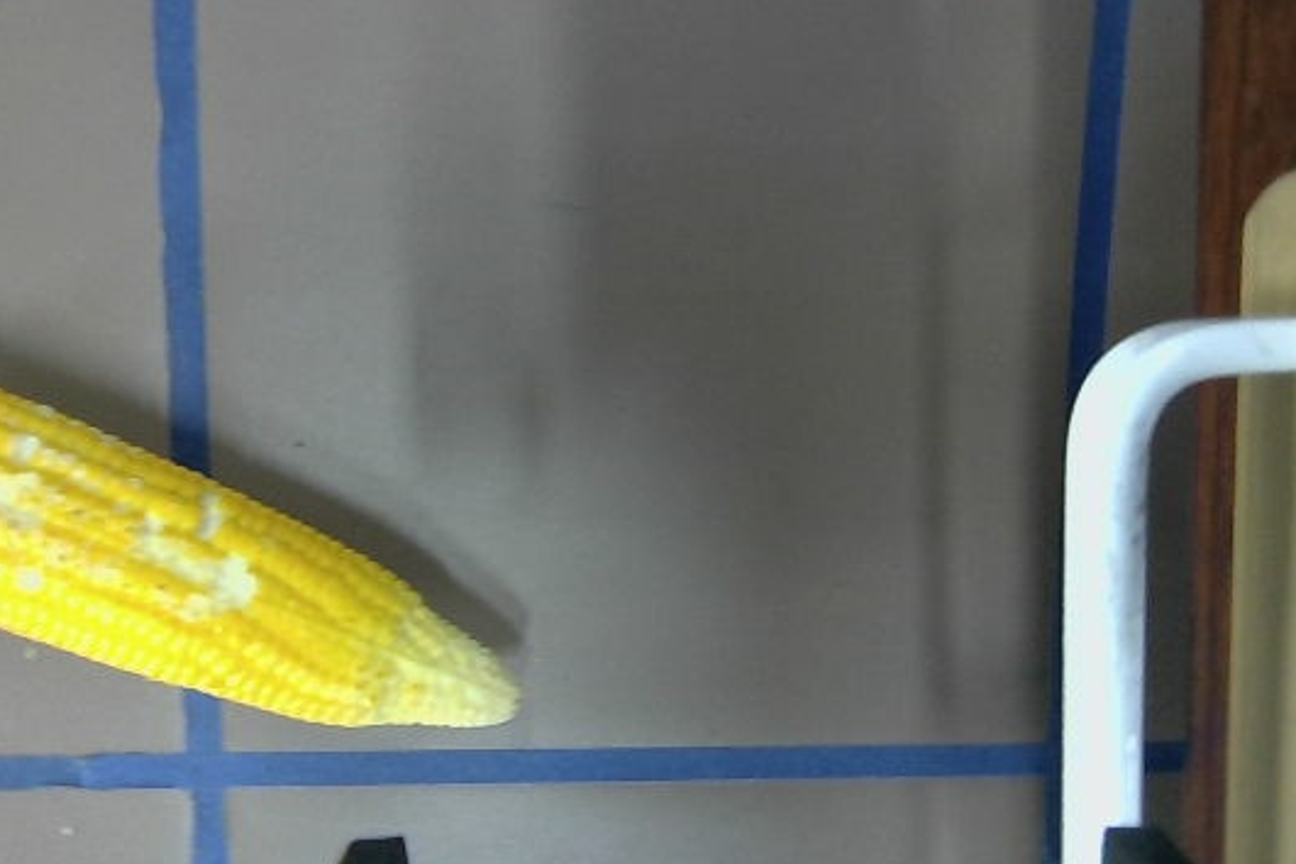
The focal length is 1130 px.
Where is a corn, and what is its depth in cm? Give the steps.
Position in the image: (25, 521)
Opposite edges: (137, 671), (211, 483)
Apparent span = sqrt((211 - 137)^2 + (671 - 483)^2) = 202 px
True span: about 4.6 cm
Distance = focal length * true span / apparent span = 1130 * 4.6 / 202 = 25.7 cm
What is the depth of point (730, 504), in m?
0.310
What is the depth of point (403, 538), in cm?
30.4
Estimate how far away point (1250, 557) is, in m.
0.188
